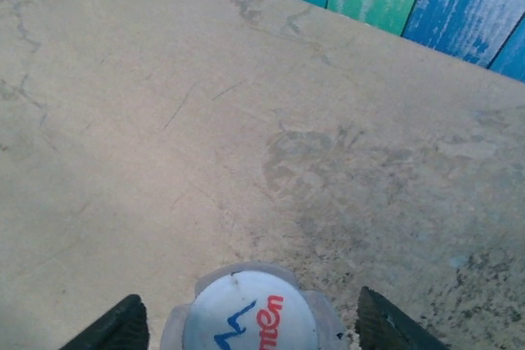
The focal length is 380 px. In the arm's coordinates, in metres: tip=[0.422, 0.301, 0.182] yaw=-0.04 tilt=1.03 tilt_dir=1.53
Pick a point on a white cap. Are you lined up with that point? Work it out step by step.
White cap: at (250, 331)
Going straight down, the gripper lands at: (252, 312)
Gap right in the picture ~ -0.001 m
Gap up in the picture ~ -0.005 m
Picture right, in the arm's axes = (cos(yaw), sin(yaw)) = (cos(-0.04), sin(-0.04)) = (0.999, -0.040)
Picture up, in the arm's axes = (-sin(yaw), cos(yaw)) = (0.040, 0.999)
Move = gap right * picture right + gap up * picture up = -0.001 * (0.999, -0.040) + (-0.005) * (0.040, 0.999) = (-0.001, -0.005) m
Goal = tip + move = (0.422, 0.301) + (-0.001, -0.005) = (0.421, 0.296) m
Length of the move = sqrt((-0.001)**2 + (-0.005)**2) = 0.005 m
Lined up (within 0.02 m)? 0.005 < 0.02, so yes
